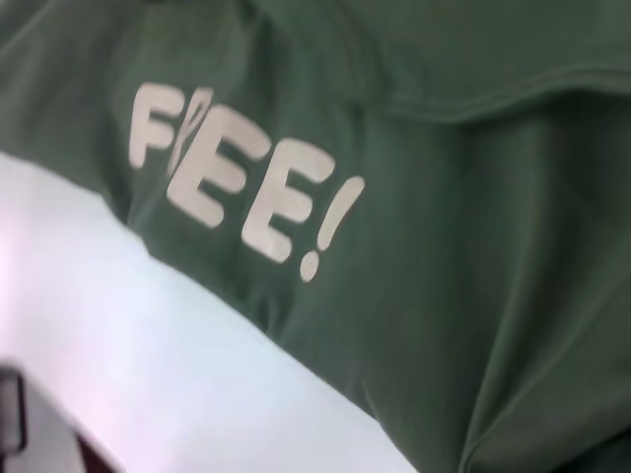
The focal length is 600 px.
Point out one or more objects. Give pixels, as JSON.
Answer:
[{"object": "lettering", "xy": [241, 187]}]

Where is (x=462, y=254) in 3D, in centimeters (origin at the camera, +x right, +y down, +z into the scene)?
(5.2, 0.6, 22.2)

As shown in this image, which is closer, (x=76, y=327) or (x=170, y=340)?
(x=170, y=340)

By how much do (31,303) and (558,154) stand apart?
36.0cm

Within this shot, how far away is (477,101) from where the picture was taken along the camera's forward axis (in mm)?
225

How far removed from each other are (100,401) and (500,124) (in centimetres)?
27.7

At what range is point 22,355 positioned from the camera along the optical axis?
16.41 inches

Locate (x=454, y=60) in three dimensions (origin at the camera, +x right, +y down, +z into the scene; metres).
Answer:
(0.052, -0.069, 0.235)

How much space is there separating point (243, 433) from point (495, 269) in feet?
0.490

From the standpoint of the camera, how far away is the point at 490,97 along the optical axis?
222 millimetres

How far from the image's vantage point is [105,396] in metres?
0.354

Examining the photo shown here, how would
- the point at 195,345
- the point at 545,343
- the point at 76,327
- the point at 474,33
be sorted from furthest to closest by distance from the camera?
the point at 76,327 > the point at 195,345 > the point at 474,33 > the point at 545,343

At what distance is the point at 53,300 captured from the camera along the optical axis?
40.1cm

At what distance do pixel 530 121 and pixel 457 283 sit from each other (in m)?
0.063

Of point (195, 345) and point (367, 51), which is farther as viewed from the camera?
point (195, 345)

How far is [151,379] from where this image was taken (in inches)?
13.08

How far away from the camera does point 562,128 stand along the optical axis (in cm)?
20.8

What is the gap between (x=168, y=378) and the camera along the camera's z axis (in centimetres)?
32.4
